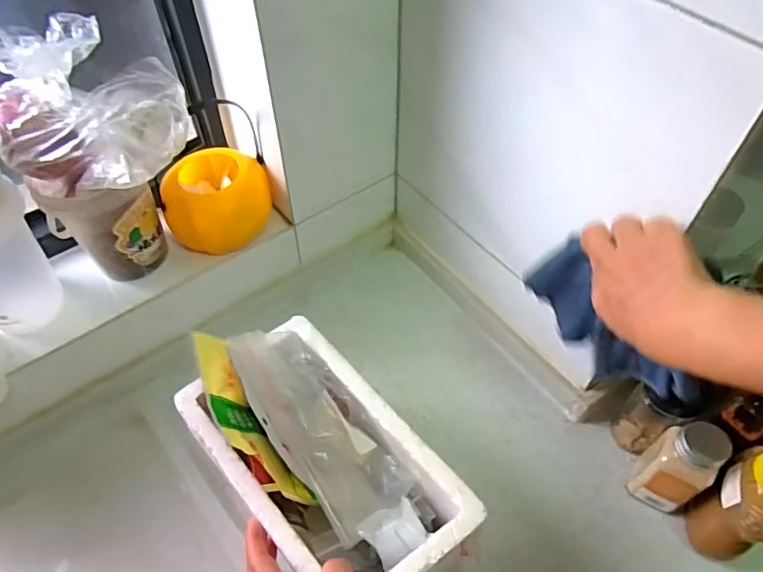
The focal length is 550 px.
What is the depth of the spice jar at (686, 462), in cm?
54.9
